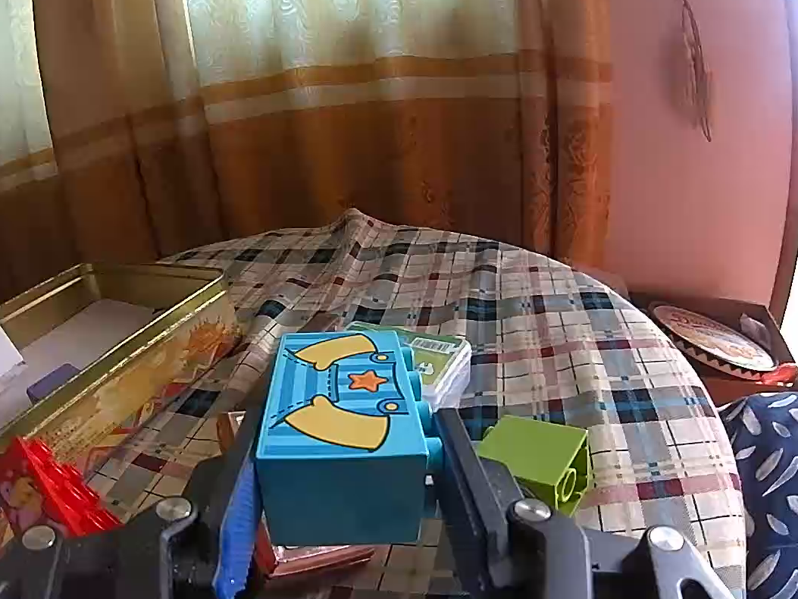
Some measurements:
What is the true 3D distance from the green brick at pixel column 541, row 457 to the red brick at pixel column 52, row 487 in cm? roughly 15.9 centimetres
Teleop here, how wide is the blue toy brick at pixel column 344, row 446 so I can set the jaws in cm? roughly 3.8 centimetres
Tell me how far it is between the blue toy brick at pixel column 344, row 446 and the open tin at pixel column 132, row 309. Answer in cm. roughly 34.2 centimetres
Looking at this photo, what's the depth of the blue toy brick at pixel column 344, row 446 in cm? roughly 9.9 centimetres
